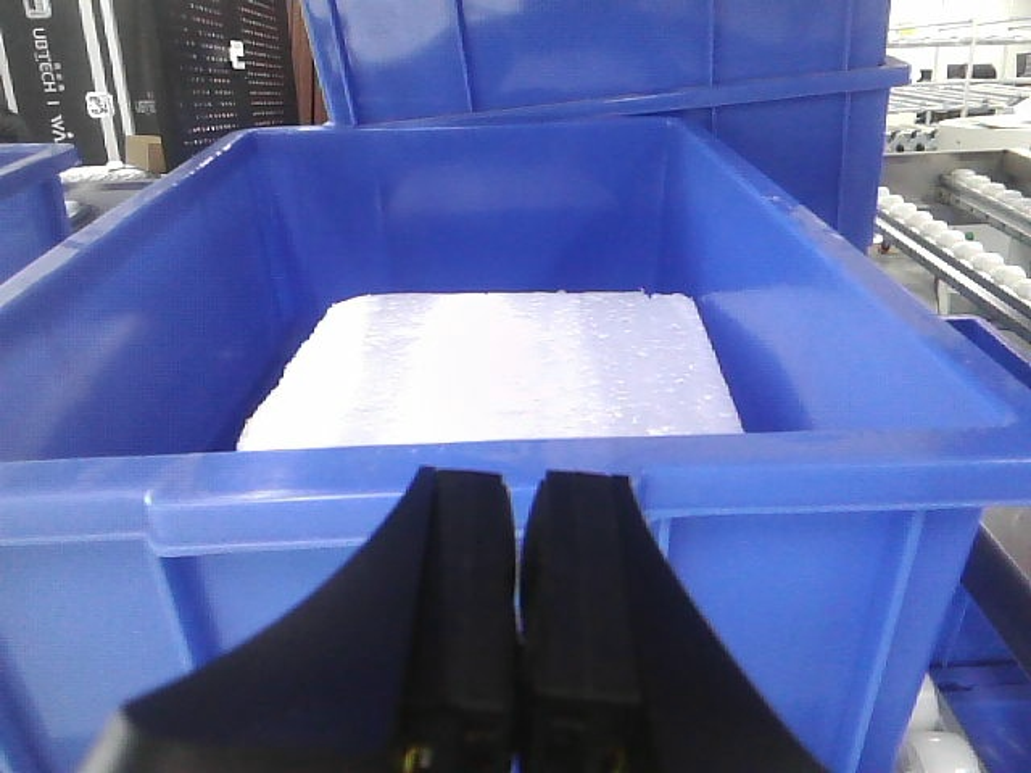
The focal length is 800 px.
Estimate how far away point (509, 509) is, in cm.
10.8
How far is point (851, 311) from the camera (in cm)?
29.6
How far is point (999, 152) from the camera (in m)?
1.272
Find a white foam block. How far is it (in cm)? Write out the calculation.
Location: (500, 369)
Opposite edges: (283, 373), (716, 358)
Apparent size = √((716 - 283)² + (373 - 358)²) = 433 px
True size ≈ 25.0 cm
Distance from the camera = focal length · true size / apparent size = 800 · 25.0 / 433 = 46.2 cm
